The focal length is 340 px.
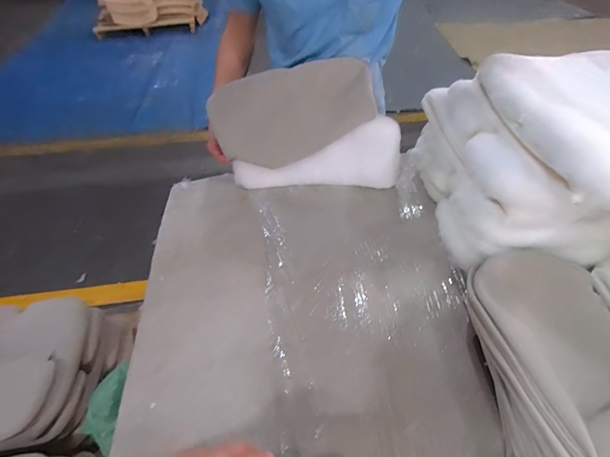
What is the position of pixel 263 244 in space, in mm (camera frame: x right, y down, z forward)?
(-103, 42, 905)

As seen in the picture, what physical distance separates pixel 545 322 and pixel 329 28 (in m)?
0.801

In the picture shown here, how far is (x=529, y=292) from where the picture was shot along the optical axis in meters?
0.632

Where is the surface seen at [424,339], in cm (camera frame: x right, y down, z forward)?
(25.8, 23.9, 71.2)

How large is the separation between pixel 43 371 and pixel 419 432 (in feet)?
3.636

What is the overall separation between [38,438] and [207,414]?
2.397ft

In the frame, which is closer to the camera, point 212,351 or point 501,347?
point 501,347

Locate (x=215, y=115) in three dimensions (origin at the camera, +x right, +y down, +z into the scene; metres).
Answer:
(-0.228, -0.291, 0.919)

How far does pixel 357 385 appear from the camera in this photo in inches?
26.01

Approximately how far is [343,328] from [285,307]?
140 millimetres

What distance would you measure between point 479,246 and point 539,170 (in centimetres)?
18.8

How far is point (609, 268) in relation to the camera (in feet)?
2.227

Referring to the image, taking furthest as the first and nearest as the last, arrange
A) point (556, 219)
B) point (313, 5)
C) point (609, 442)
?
point (313, 5), point (556, 219), point (609, 442)

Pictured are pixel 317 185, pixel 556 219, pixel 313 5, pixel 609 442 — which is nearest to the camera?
pixel 609 442

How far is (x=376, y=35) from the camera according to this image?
851 millimetres

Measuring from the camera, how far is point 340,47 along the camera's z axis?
0.852 meters

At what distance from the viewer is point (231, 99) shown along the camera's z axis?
2.895ft

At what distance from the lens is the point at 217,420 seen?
64.6cm

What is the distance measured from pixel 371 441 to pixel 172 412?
366 millimetres

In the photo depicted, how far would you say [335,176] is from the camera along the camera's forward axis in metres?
0.987

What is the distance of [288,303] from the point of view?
2.571 ft

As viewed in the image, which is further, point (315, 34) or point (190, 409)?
point (315, 34)

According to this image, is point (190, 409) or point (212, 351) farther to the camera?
point (212, 351)
